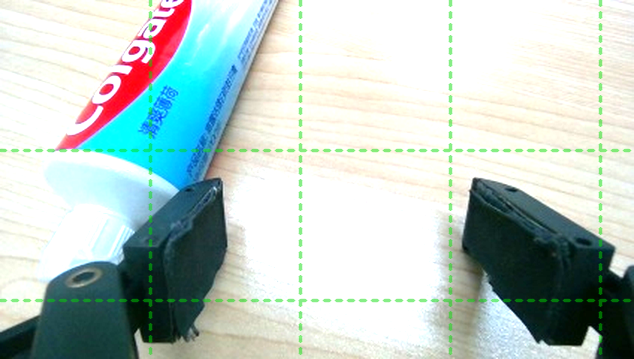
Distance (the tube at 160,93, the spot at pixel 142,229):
4.6 centimetres
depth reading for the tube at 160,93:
9.1 centimetres
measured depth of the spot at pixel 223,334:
9.4 centimetres
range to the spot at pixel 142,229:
6.2 centimetres
